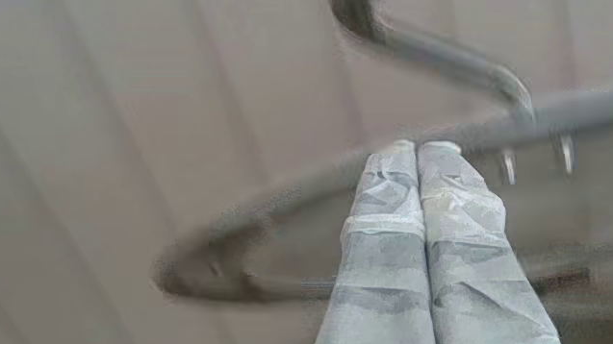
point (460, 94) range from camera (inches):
16
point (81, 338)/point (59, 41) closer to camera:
point (59, 41)
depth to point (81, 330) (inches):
20
